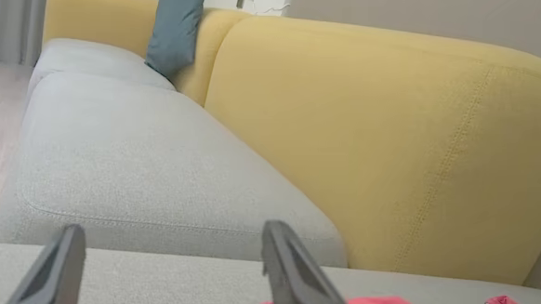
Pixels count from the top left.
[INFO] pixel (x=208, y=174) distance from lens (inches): 31
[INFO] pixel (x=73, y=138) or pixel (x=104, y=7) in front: pixel (x=73, y=138)
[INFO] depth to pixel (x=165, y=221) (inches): 25
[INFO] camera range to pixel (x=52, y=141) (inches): 30
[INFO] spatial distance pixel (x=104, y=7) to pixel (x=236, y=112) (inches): 66
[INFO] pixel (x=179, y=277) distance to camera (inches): 17
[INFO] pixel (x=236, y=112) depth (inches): 56
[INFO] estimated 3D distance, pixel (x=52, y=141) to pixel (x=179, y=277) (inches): 19
